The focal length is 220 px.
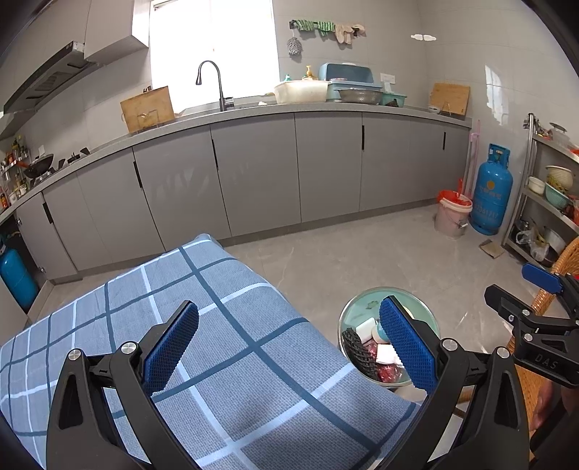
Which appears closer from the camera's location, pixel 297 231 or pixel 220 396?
pixel 220 396

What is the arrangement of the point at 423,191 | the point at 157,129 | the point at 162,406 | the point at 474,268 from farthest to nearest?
the point at 423,191 > the point at 474,268 > the point at 157,129 > the point at 162,406

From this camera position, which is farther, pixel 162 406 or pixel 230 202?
pixel 230 202

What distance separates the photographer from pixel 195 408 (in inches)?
7.78

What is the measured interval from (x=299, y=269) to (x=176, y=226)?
73.7 centimetres

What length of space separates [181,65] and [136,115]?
50.2 centimetres

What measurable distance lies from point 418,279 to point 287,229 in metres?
0.827

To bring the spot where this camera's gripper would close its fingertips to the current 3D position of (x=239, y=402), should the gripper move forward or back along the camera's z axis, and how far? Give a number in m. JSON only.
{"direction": "forward", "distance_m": 0.078}

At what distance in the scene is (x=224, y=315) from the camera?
32.8 cm

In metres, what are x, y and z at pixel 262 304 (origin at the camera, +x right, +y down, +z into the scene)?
(-0.039, 0.107, 0.343)

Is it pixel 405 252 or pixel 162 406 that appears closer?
pixel 162 406

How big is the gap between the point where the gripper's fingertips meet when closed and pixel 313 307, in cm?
86.2

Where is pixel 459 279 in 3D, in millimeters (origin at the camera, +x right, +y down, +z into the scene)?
(942, 230, 936)

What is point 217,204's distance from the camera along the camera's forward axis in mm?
1183

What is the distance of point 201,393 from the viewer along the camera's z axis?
0.712 ft

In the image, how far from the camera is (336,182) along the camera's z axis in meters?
1.299

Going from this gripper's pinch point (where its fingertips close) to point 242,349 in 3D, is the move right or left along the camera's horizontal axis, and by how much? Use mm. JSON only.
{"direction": "left", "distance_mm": 61}

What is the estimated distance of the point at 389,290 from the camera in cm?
45.0

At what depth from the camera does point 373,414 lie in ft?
0.578

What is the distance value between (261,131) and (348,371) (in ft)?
3.569

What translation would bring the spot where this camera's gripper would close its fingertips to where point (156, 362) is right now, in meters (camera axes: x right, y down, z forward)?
(-0.046, 0.010, -0.070)

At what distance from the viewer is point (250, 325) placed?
0.311 meters

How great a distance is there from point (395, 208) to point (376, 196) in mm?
242

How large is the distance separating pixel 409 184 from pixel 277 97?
111.4cm

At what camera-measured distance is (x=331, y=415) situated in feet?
0.609

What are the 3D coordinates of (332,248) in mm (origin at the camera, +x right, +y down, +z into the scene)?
(259, 67, 1274)

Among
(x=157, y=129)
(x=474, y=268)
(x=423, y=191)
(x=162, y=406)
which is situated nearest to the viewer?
(x=162, y=406)
